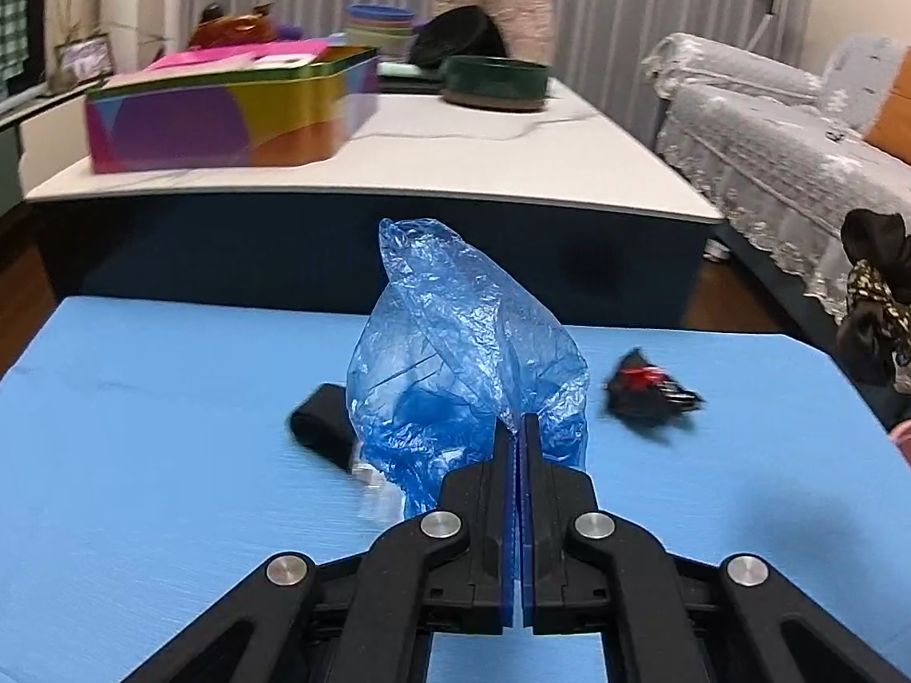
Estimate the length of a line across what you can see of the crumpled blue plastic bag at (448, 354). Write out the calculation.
Actual size ≈ 6.4 cm
Edge pixels: (347, 383), (560, 323)
Size in pixels = √((560 - 347)² + (383 - 323)²) = 221 px
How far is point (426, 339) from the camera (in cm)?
12.4
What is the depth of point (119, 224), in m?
0.286
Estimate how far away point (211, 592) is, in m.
0.161
